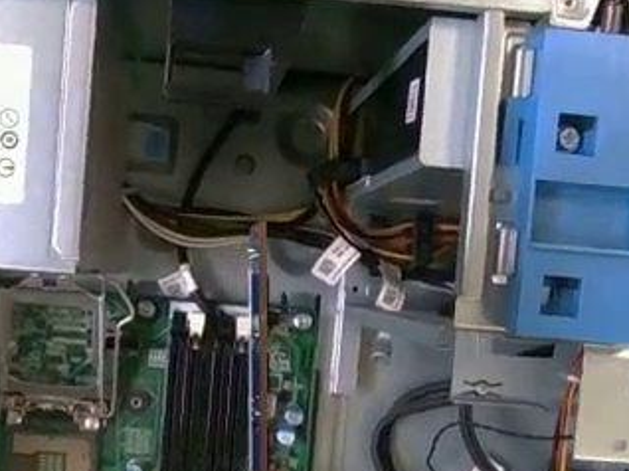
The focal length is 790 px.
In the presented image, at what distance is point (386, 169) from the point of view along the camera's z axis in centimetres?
26.6

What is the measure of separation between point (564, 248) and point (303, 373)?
6.67 inches

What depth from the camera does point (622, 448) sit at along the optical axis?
9.01 inches

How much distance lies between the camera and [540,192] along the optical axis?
0.223 m

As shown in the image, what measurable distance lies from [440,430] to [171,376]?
0.427 ft

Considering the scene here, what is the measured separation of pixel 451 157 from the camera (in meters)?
0.226

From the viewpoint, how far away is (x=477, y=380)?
1.080 feet

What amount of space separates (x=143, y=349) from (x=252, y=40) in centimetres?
17.6

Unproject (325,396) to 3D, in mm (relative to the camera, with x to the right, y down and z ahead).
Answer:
(5, 77, 372)

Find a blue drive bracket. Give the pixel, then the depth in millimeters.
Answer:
(590, 183), 221 millimeters

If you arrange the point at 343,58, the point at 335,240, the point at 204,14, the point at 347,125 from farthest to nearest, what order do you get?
the point at 335,240, the point at 347,125, the point at 343,58, the point at 204,14

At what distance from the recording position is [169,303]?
13.88 inches

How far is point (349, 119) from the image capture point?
1.095 ft

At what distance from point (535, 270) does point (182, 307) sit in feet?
0.591

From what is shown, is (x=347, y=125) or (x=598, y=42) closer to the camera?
(x=598, y=42)

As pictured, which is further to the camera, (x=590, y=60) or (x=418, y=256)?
(x=418, y=256)

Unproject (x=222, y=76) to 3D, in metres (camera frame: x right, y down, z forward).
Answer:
(-0.026, -0.044, 0.220)

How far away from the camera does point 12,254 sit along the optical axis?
0.206m

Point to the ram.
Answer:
[258, 410]
